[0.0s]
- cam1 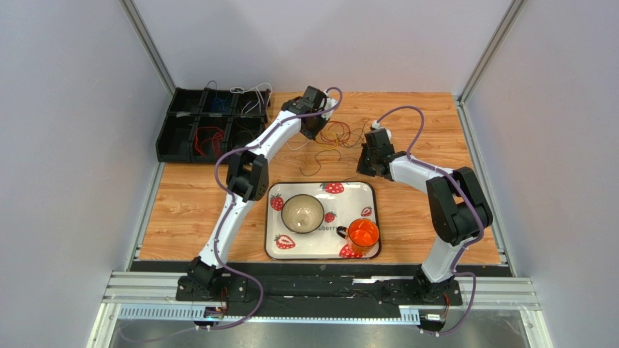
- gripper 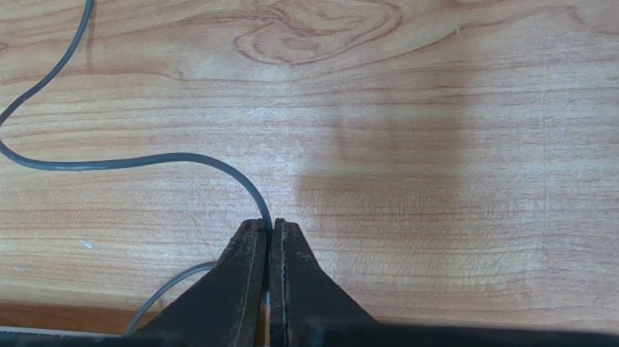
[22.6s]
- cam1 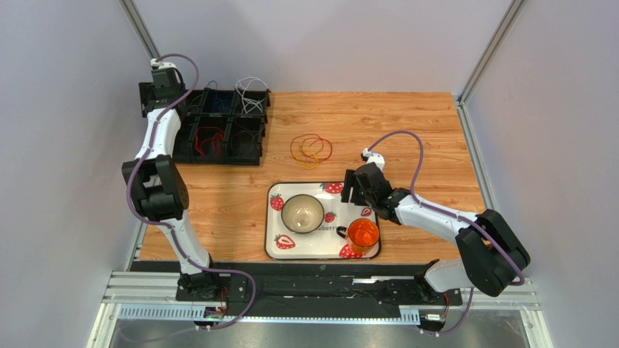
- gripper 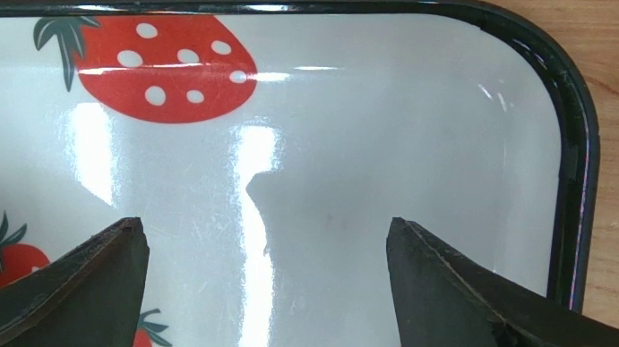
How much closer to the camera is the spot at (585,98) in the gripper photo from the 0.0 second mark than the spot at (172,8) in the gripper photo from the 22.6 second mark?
30 millimetres
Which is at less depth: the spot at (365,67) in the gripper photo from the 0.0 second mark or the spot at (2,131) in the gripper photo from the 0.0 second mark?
The spot at (365,67) in the gripper photo from the 0.0 second mark
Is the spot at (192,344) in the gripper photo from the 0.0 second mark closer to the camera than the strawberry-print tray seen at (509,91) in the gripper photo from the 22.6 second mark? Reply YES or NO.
YES
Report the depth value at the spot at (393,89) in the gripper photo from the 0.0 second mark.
~156 millimetres
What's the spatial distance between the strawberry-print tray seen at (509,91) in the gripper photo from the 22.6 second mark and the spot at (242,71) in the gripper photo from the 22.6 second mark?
~81 millimetres
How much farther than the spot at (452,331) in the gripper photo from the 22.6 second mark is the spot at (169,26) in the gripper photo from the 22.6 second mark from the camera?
~84 millimetres
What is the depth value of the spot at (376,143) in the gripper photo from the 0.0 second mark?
~161 millimetres
